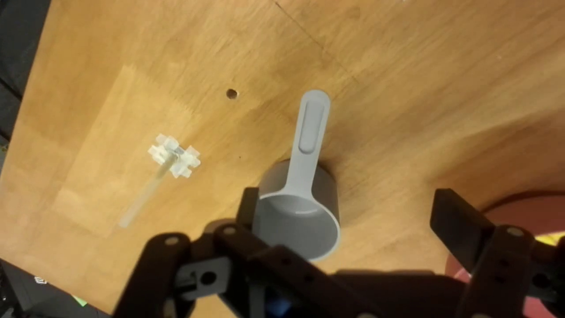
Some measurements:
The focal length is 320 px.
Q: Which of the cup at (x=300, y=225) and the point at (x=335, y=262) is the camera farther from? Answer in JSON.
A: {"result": "point at (x=335, y=262)"}
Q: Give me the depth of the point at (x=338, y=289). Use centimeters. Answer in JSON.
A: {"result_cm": 8}
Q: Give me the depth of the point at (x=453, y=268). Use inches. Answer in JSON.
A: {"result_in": 11}
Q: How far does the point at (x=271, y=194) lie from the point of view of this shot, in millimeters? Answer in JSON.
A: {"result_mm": 256}
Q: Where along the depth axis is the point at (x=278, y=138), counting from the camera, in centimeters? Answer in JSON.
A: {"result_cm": 29}
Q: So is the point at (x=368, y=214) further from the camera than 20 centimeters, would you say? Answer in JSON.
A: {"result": true}
